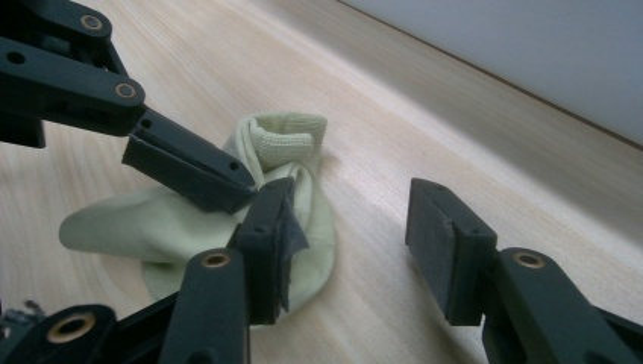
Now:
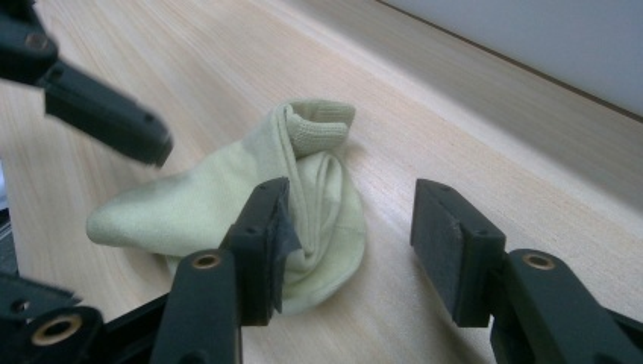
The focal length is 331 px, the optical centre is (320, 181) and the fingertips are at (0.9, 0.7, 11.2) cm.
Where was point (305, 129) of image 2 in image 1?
[269, 141]
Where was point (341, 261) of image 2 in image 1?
[313, 272]
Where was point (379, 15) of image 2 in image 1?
[359, 25]
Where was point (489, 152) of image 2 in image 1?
[458, 162]
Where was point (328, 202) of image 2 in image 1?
[298, 213]
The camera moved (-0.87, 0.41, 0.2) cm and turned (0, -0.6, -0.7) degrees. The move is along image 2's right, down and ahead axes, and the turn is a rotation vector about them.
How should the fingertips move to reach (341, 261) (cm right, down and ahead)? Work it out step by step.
In image 1: (313, 272)
Lens distortion: small
With the camera's turn undone = (313, 272) rotated by (0, 0.6, 0.7) degrees = (315, 272)
Parallax in x = 315 - 341 = -26 px
Pixels from centre = 315 - 320 = -5 px
Depth = (focal length * move right - pixels from centre * move ahead) / parallax = (331 * (-0.87) - (-5) * 0.2) / (-26) = (-287.97 - (-1)) / (-26) = -286.97 / (-26) = 11.0 cm
Right of the camera = (x - centre x) * depth / focal length = (341 - 320) * 11.0 / 331 = 0.7 cm
Down from the camera = (y - centre y) * depth / focal length = (261 - 181) * 11.0 / 331 = 2.7 cm
Offset = (right, down, depth) - fingertips = (0.7, 2.7, 11.0) - (0.9, 0.7, 11.2) = (-0.2, 2.0, -0.2) cm
Is that point where the fingertips would close? no
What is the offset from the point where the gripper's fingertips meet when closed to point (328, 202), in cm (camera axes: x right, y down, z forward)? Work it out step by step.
In image 1: (298, 213)
Lens distortion: small
With the camera's turn undone = (298, 213) rotated by (0, 0.6, 0.7) degrees = (301, 213)
Parallax in x = 301 - 328 = -27 px
Pixels from centre = 301 - 320 = -19 px
Depth = (focal length * move right - pixels from centre * move ahead) / parallax = (331 * (-0.87) - (-19) * 0.2) / (-27) = (-287.97 - (-3.8)) / (-27) = -284.17 / (-27) = 10.5 cm
Right of the camera = (x - centre x) * depth / focal length = (328 - 320) * 10.5 / 331 = 0.3 cm
Down from the camera = (y - centre y) * depth / focal length = (202 - 181) * 10.5 / 331 = 0.7 cm
Offset = (right, down, depth) - fingertips = (0.3, 0.7, 10.5) - (0.9, 0.7, 11.2) = (-0.6, 0.0, -0.7) cm
Is that point where the fingertips would close? yes
